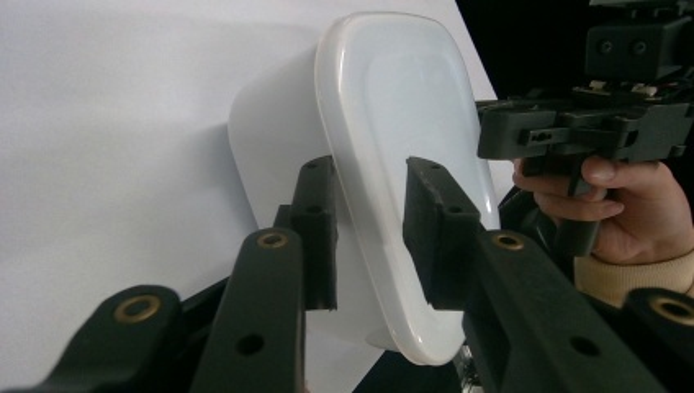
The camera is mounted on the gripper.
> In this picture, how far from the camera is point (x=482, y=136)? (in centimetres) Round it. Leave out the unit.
19
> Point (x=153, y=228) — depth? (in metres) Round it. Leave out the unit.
0.12
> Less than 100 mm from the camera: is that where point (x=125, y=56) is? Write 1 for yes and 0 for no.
0
